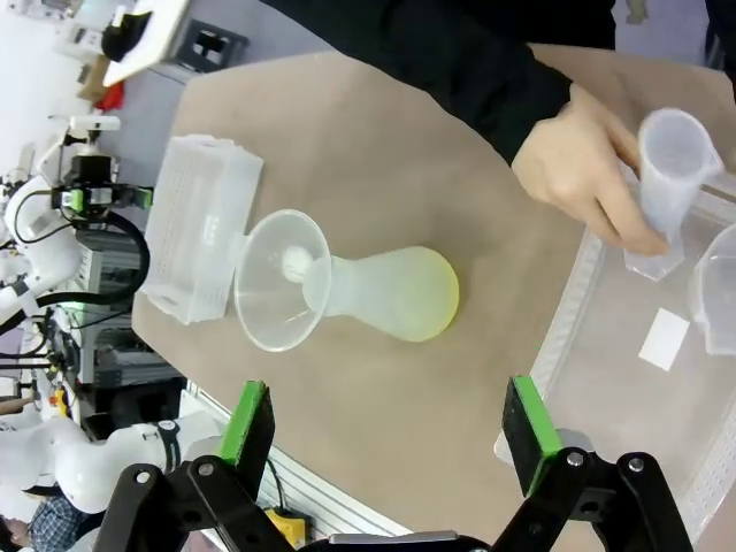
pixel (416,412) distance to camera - 45.7 cm.
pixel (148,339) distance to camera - 80.8 cm.
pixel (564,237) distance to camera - 38.0 cm.
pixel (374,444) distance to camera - 48.5 cm.
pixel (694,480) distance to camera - 28.0 cm.
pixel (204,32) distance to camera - 195.5 cm.
